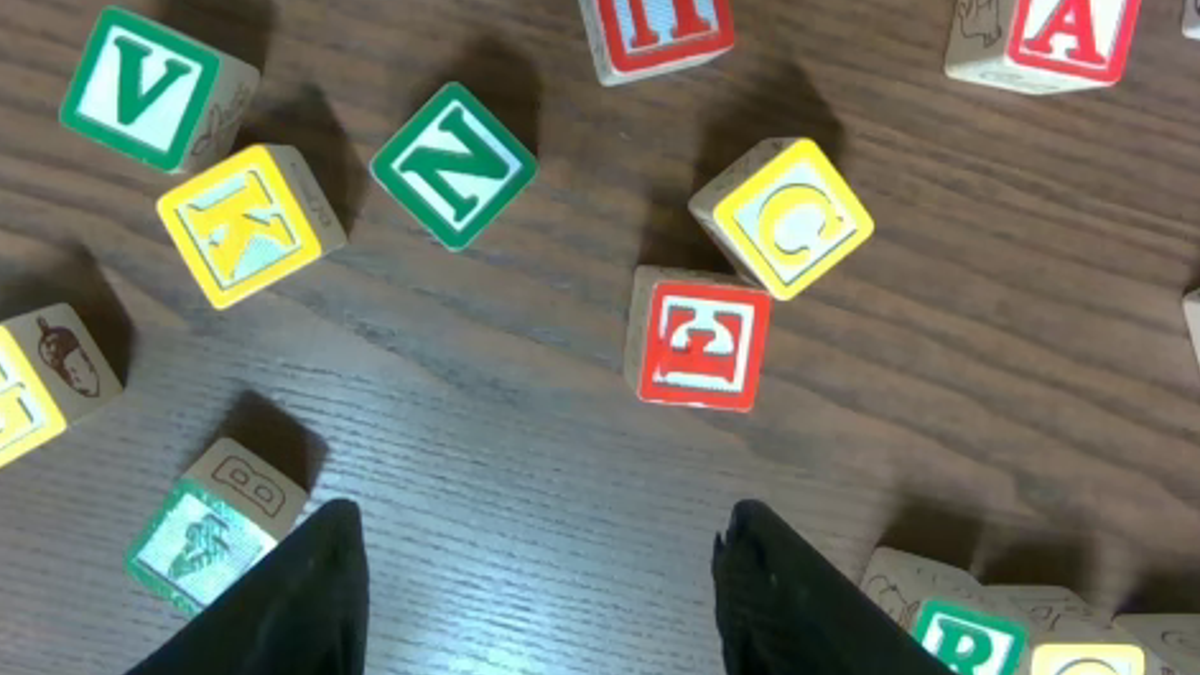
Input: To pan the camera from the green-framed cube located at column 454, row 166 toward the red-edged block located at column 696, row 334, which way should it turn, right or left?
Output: right
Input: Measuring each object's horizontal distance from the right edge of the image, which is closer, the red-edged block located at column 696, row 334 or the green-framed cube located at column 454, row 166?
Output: the red-edged block
